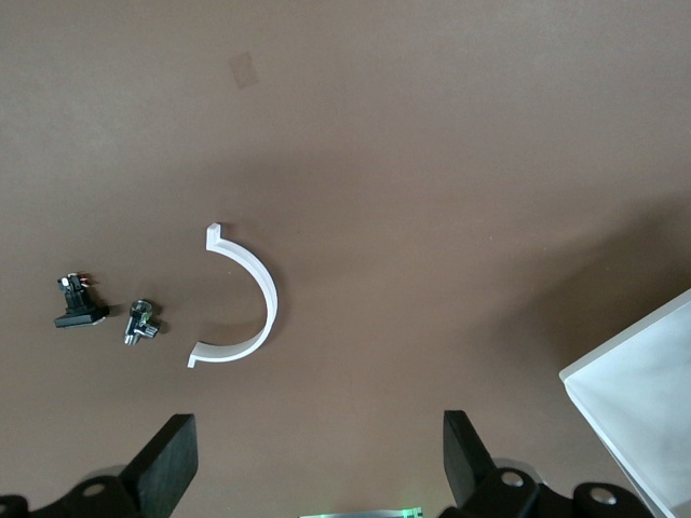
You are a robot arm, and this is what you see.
far object the surface at (123, 381) vs the surface at (656, 41): the surface at (123, 381)
far object the surface at (292, 467) vs the surface at (93, 131): the surface at (292, 467)
measured depth of the surface at (644, 218): 17.7 inches
the surface at (526, 172) depth estimate: 17.2 inches
the surface at (366, 213) distance to camera: 18.3 inches
the surface at (644, 218) distance from the surface at (366, 213): 11.8 inches
